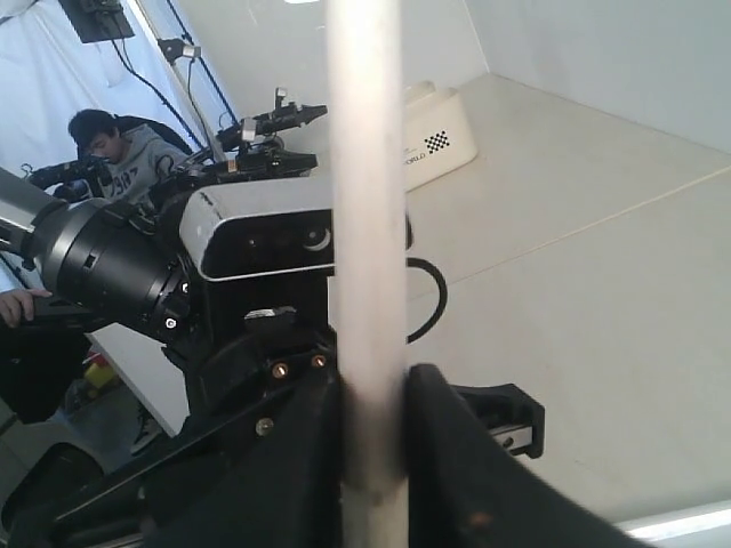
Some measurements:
<question>depth from camera for point (337, 507)
I need it in millimetres. Number only.</question>
<answer>104</answer>
<question>For point (416, 234) and point (519, 41), which is farther from the camera?</question>
<answer>point (519, 41)</answer>
<question>Is point (295, 531) farther from the camera than point (170, 333)? True or false?</question>
<answer>False.</answer>
<question>Quick one: point (464, 62) or point (343, 164), which is farther out from the camera?</question>
<answer>point (464, 62)</answer>
